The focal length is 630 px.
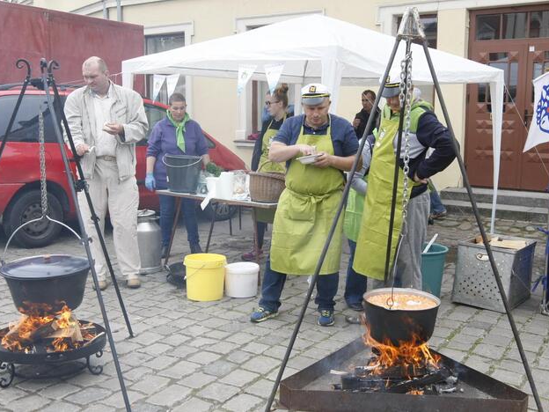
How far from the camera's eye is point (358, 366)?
11.5 ft

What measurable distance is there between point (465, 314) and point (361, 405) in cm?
243

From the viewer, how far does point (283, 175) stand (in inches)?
233

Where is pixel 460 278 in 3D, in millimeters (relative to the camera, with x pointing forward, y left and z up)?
(5429, -1611, -628)

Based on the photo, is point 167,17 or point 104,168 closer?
point 104,168

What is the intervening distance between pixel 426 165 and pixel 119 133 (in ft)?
9.00

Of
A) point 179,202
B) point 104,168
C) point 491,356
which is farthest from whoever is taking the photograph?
point 179,202

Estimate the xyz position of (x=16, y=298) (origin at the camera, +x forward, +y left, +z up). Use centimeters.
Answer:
(366, 149, -54)

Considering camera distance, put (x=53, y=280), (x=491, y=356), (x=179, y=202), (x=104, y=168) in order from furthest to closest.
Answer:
(x=179, y=202) → (x=104, y=168) → (x=491, y=356) → (x=53, y=280)

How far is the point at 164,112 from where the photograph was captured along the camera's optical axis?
28.0 ft

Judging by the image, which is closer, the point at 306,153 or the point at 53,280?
the point at 53,280

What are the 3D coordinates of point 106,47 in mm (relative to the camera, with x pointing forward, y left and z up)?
(10568, 2795, 2650)

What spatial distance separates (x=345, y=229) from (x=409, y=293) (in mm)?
1858

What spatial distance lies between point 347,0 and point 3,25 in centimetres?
551

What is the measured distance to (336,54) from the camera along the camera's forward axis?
19.7ft

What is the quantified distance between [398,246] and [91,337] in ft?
6.41

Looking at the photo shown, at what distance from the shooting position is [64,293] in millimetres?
3681

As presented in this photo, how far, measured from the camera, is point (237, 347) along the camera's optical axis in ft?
14.5

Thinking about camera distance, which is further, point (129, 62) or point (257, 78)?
point (257, 78)

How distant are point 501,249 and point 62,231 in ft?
18.1

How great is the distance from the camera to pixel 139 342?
449 cm

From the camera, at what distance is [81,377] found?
3864 mm

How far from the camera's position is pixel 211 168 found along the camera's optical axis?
23.2 feet
